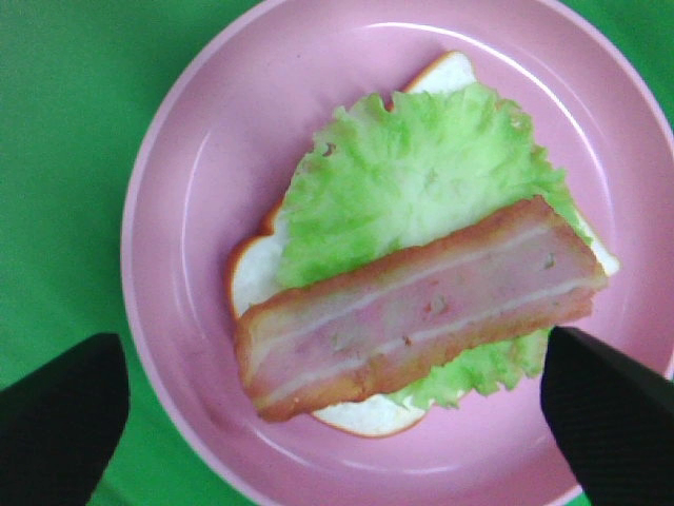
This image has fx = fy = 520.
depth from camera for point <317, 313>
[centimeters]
18 centimeters, roughly.
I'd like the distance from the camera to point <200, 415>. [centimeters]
Depth: 18 centimeters.
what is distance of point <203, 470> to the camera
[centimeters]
Maybe 21 centimeters.
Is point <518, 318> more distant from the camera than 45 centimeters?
No.
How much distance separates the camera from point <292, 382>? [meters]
Roughly 0.18 meters.
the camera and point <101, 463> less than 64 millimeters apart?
No.
